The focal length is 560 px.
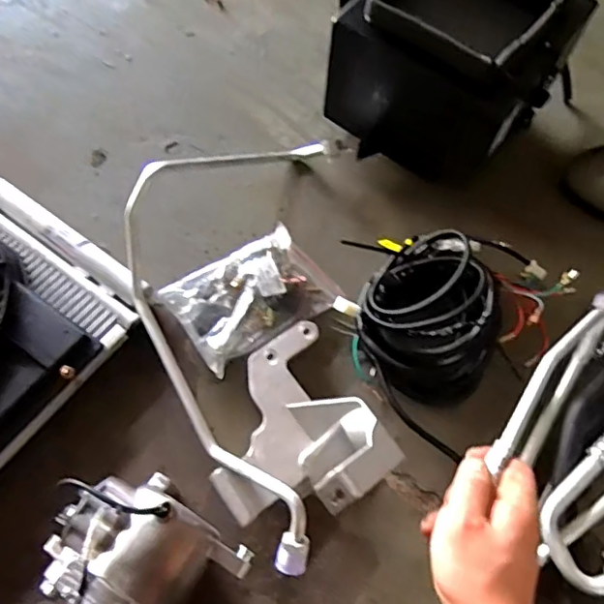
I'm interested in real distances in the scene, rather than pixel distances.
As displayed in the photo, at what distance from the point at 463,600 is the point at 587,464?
0.27 m

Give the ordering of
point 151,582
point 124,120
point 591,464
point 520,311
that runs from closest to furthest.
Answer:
point 151,582 < point 591,464 < point 520,311 < point 124,120

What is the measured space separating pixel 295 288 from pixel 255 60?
38.7cm

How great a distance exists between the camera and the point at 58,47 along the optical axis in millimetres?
814

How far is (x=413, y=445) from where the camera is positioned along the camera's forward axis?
1.970ft

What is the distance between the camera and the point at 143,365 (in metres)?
0.65

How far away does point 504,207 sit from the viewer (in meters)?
0.70

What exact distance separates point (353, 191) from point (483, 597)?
1.646 ft

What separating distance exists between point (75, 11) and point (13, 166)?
11.43 inches

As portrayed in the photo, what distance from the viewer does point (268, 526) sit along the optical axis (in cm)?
58.1

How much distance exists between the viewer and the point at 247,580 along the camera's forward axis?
548mm

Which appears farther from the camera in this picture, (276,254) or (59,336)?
(276,254)

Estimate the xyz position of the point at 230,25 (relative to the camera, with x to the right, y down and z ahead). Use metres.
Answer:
(-0.108, -0.420, 0.857)

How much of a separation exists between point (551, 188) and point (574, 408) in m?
0.30

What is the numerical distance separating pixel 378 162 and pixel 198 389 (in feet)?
1.19

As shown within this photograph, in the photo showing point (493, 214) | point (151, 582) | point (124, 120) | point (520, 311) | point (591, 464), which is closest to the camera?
point (151, 582)

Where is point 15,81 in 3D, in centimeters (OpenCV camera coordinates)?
(-40.0, -30.7, 78.6)

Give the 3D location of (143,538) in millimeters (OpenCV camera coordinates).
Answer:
(-133, 199, 474)

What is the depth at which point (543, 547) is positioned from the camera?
526 mm

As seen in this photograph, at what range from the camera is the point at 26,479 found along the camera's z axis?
59.4 centimetres

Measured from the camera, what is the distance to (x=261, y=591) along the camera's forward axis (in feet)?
1.78

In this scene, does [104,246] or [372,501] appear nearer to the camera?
[372,501]
